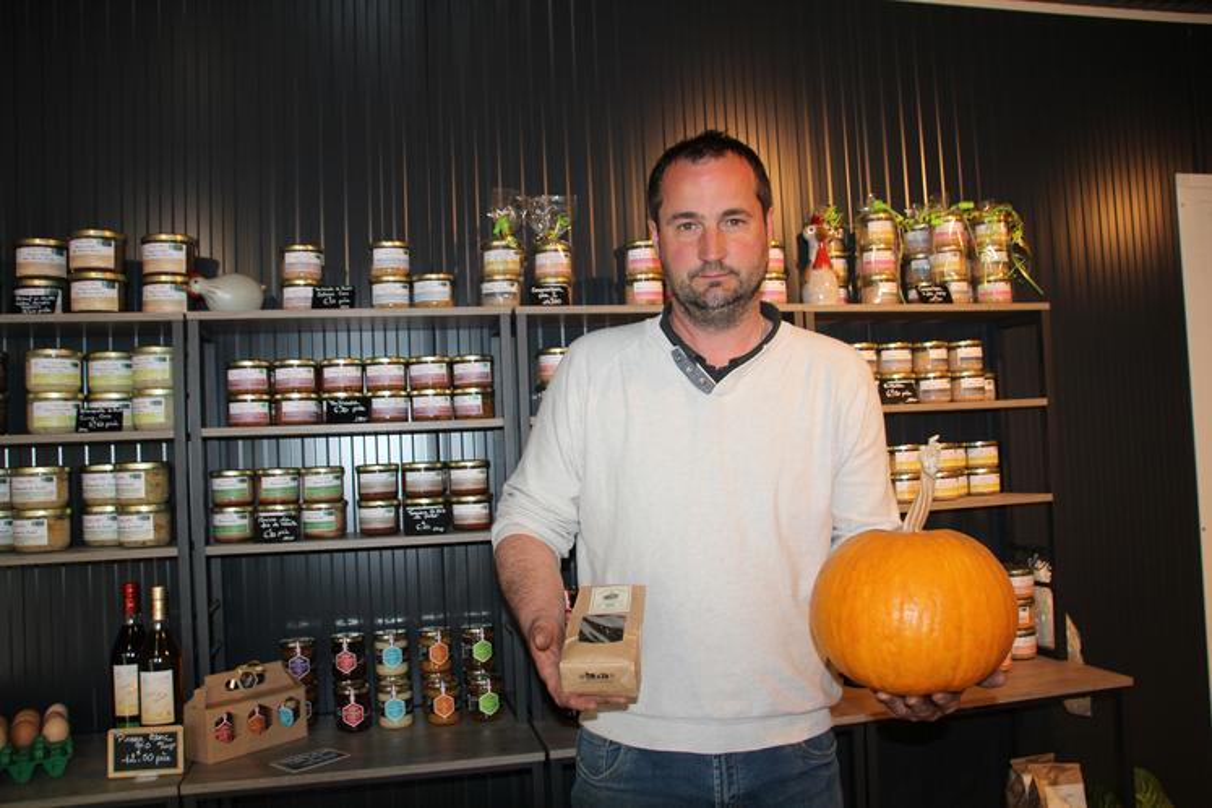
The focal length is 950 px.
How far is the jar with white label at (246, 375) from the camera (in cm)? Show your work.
Edge pixels: (226, 377), (271, 377)
True span ≈ 12.7 cm
Span in the image = 271 − 226 = 45 px
Distance = focal length × true span ÷ span in the image = 950 × 12.7 ÷ 45 = 268.1 cm
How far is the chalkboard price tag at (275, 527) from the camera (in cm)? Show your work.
Edge pixels: (255, 525), (299, 525)
True span ≈ 12.6 cm
Span in the image = 299 − 255 = 44 px
Distance = focal length × true span ÷ span in the image = 950 × 12.6 ÷ 44 = 272.0 cm
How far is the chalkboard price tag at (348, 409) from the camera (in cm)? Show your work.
Edge pixels: (323, 410), (368, 408)
True span ≈ 13.0 cm
Span in the image = √((368 − 323)² + (410 − 408)²) = 45 px
Distance = focal length × true span ÷ span in the image = 950 × 13.0 ÷ 45 = 274.4 cm
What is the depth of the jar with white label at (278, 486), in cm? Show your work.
Edge pixels: (256, 486), (300, 486)
True span ≈ 12.5 cm
Span in the image = 300 − 256 = 44 px
Distance = focal length × true span ÷ span in the image = 950 × 12.5 ÷ 44 = 269.9 cm
